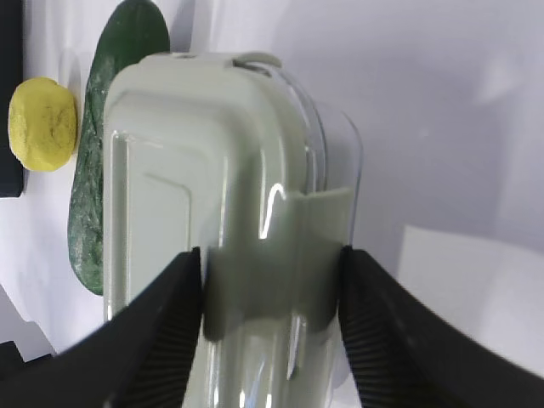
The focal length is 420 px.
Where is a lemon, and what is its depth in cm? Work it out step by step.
Pixel: (42, 106)
Endpoints: (42, 77), (42, 170)
Span in the image = 170 - 77 = 93 px
Physical span ≈ 6.8 cm
Distance = focal length · physical span / span in the image = 420 · 6.8 / 93 = 30.7 cm
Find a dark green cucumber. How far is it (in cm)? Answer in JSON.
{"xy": [134, 34], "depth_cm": 19.4}
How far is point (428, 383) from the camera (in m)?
0.06
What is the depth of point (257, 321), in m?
0.10
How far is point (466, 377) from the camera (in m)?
0.06
